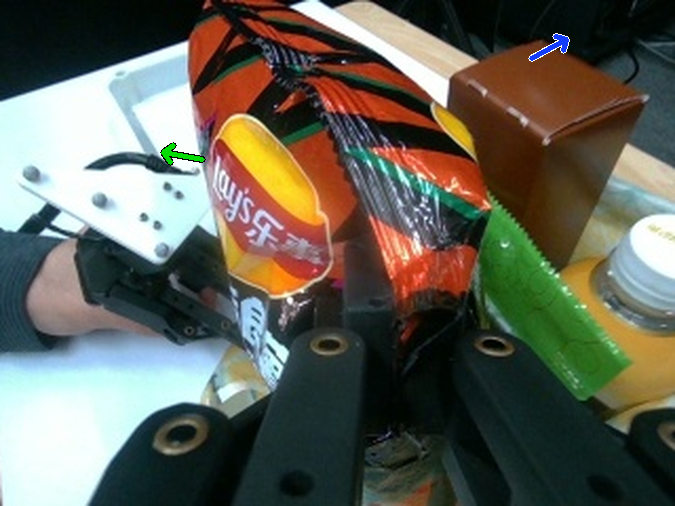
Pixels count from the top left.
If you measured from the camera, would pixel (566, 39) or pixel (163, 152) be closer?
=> pixel (163, 152)
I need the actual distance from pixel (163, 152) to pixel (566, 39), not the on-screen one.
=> 1501 mm
